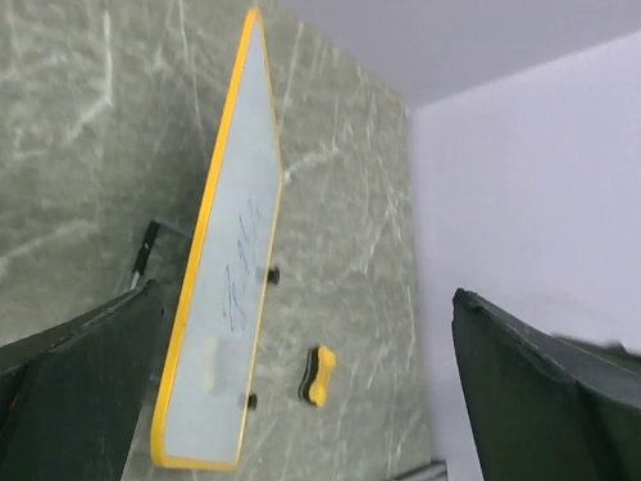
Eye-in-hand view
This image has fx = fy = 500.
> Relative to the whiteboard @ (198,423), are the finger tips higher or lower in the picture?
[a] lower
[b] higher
[b] higher
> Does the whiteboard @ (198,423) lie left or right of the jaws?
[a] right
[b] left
[b] left
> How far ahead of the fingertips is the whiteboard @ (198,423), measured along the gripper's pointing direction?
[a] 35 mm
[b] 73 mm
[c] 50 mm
[a] 35 mm
